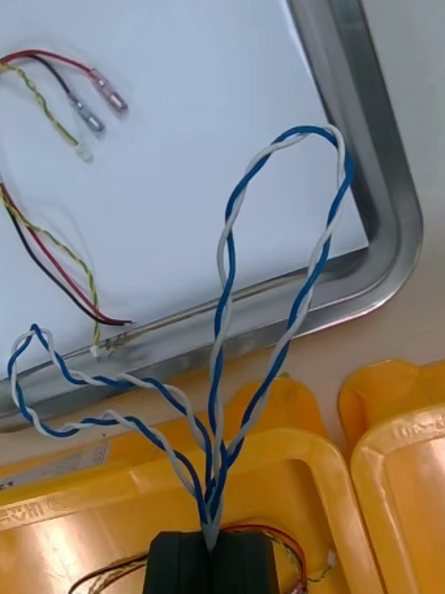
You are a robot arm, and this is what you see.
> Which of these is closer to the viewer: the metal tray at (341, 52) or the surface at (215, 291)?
the metal tray at (341, 52)
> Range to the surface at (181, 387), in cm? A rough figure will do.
roughly 29 cm
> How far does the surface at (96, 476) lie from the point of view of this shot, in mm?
roughly 231 mm
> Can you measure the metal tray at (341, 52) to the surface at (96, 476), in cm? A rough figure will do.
roughly 21 cm
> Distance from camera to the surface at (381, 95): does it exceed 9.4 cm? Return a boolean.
true
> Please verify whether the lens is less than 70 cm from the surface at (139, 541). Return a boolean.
true
